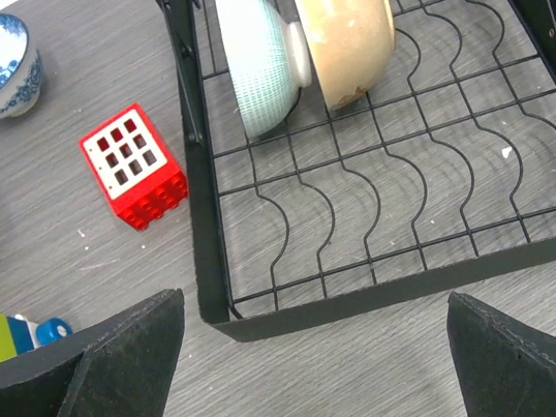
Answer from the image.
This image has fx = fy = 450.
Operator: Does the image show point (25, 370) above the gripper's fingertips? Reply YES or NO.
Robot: NO.
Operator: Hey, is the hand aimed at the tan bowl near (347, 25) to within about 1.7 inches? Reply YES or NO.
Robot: YES
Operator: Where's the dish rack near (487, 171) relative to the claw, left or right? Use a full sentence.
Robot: In the photo, the dish rack near (487, 171) is found to the right of the gripper.
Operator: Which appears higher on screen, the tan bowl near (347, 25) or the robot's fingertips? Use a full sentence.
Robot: In the image, the tan bowl near (347, 25) appears higher than the robot's fingertips.
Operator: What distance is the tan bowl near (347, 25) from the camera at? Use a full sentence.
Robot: The depth of the tan bowl near (347, 25) is 11.6 inches.
